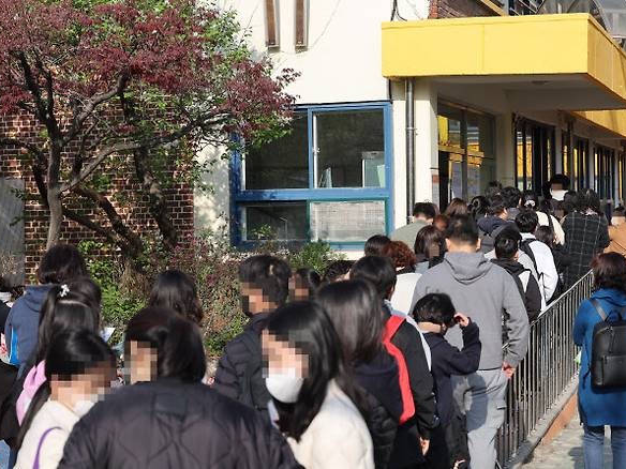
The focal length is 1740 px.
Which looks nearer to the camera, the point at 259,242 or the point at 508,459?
the point at 508,459

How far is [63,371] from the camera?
19.4 feet

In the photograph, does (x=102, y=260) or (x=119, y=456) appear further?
(x=102, y=260)

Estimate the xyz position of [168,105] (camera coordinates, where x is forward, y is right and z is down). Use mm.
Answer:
(21458, -1783, -1597)

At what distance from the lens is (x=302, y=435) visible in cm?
574

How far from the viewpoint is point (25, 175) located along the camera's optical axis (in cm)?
2591

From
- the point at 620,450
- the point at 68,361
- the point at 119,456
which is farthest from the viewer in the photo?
the point at 620,450

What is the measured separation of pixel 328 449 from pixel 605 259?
668cm

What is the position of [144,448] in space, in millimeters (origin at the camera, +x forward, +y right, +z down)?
(4889, -476, 603)

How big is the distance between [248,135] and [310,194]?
13.6ft

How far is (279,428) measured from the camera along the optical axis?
19.1ft

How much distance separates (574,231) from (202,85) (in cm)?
463

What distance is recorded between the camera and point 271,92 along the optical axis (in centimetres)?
1963

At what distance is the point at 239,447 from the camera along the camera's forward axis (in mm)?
4998

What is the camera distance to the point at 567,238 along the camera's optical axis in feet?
66.4

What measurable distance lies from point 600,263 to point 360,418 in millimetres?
6398

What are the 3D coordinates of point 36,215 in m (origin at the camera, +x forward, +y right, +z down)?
(25.56, -4.07, -0.28)

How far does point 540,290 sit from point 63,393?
9526 millimetres

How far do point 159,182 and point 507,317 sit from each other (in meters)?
12.2

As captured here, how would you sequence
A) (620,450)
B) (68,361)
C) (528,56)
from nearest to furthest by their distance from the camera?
(68,361) < (620,450) < (528,56)

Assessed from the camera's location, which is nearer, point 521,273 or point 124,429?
point 124,429

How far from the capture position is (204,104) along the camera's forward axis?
20931mm

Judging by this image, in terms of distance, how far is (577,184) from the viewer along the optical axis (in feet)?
126
